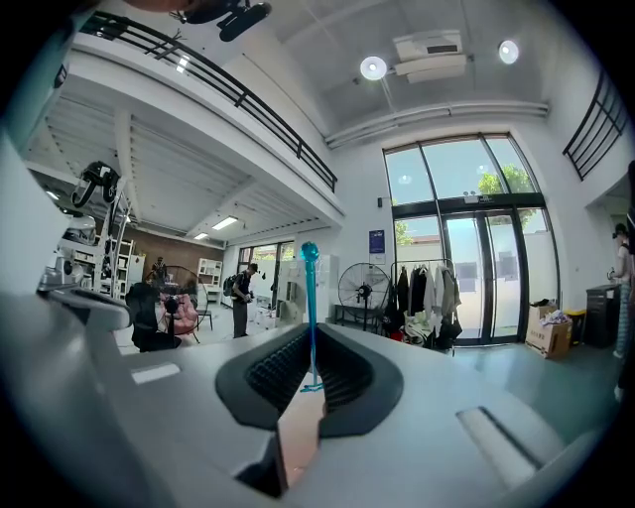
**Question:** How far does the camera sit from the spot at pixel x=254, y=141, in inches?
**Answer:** ~56.5 inches

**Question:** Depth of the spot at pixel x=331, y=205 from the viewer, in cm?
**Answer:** ~279.1 centimetres

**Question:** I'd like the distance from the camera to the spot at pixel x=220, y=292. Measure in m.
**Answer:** ~5.271 metres

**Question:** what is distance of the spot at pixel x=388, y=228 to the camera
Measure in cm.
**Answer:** ~261.5 centimetres

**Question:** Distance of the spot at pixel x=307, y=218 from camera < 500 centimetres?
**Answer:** yes

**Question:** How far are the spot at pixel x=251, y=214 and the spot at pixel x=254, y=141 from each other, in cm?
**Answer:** ~211.6 centimetres

